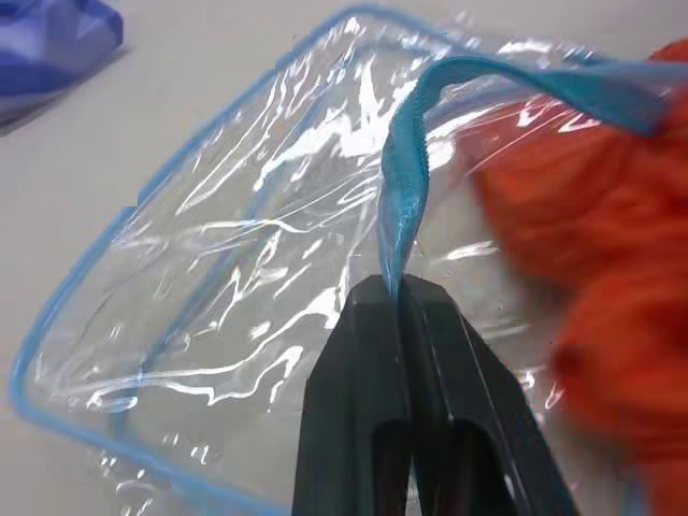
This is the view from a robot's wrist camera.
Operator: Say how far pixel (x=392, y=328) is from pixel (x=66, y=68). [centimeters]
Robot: approx 49.3 cm
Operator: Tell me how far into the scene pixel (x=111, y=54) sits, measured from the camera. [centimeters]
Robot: 47.5 cm.
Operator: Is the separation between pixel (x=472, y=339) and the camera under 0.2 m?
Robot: yep
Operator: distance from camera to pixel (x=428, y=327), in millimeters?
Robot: The camera is 70 mm from pixel (x=428, y=327).
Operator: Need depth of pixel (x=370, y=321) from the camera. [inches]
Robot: Roughly 2.8 in from the viewpoint.
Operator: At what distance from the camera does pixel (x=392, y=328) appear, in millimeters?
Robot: Somewhere near 70 mm.
